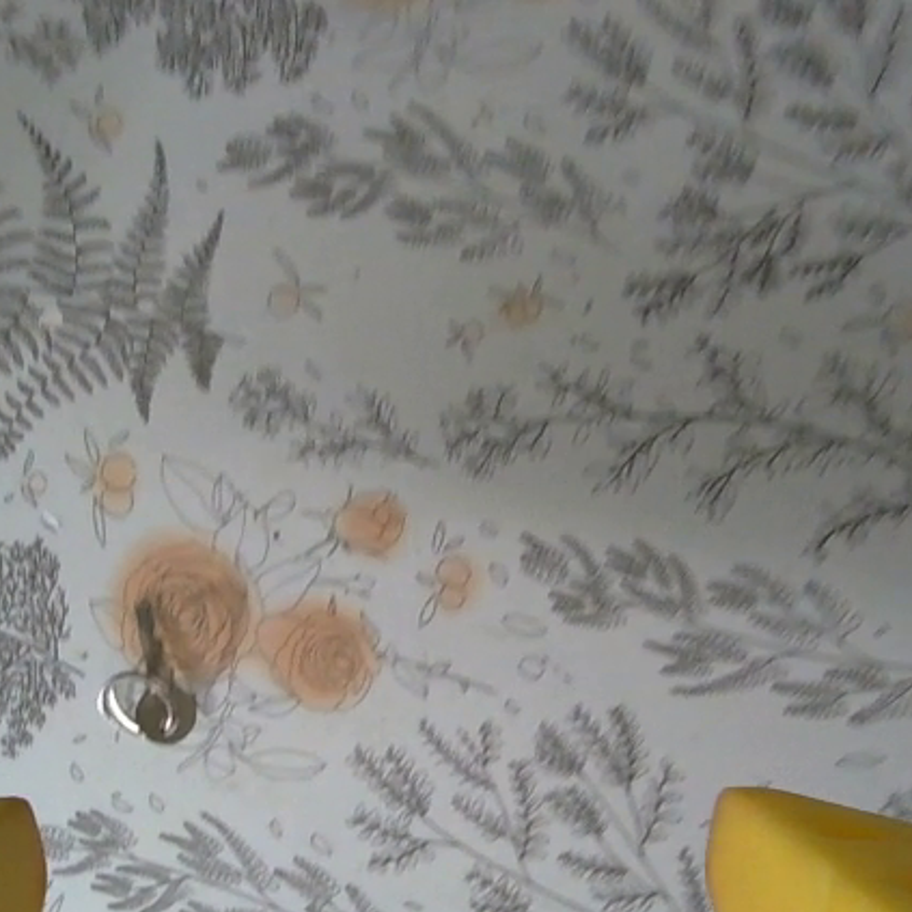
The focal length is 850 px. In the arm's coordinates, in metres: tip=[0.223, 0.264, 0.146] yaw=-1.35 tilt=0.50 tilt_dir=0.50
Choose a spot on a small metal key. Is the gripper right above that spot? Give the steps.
Small metal key: pixel (156, 680)
Where the gripper would land: (444, 672)
Offset right in the image ~ -0.080 m
Offset up in the image ~ -0.002 m
Image right, in the arm's axes = (cos(yaw), sin(yaw)) = (cos(-1.35), sin(-1.35)) = (0.219, -0.976)
Image up, in the arm's axes = (-sin(yaw), cos(yaw)) = (0.976, 0.219)
Move = offset right * image right + offset up * image up = -0.080 * (0.219, -0.976) + (-0.002) * (0.976, 0.219) = (-0.019, 0.078) m
Goal = tip + move = (0.223, 0.264) + (-0.019, 0.078) = (0.204, 0.342) m
Length of the move = sqrt((-0.019)**2 + 0.078**2) = 0.080 m
Lined up (within 0.02 m)? 0.080 >= 0.02, so no
